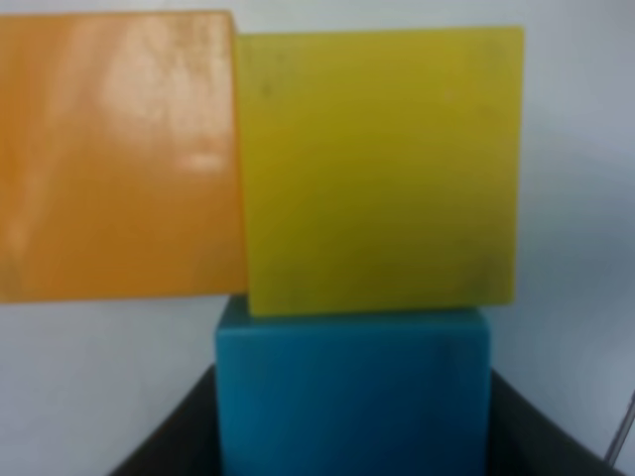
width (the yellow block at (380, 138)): 3.9 centimetres
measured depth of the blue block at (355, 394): 9.0 centimetres
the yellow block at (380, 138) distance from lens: 8.4 centimetres
